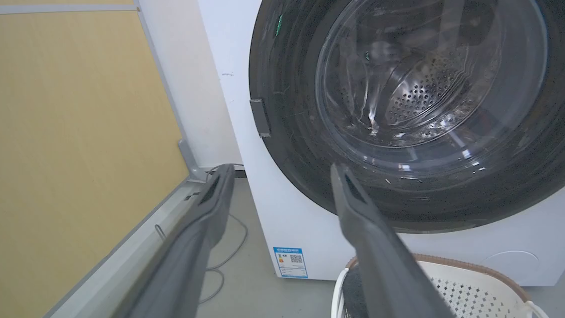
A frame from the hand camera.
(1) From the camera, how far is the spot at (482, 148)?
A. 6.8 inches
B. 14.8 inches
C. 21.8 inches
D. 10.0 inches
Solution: B. 14.8 inches
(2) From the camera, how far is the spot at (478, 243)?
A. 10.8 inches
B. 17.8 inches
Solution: B. 17.8 inches
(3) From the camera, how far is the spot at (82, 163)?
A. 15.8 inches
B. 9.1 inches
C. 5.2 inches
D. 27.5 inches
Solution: D. 27.5 inches
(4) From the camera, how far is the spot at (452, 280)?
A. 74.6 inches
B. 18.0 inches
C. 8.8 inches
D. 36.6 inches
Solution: B. 18.0 inches
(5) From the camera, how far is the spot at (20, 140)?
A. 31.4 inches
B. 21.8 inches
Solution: B. 21.8 inches
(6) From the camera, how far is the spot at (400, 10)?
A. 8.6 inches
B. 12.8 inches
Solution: B. 12.8 inches
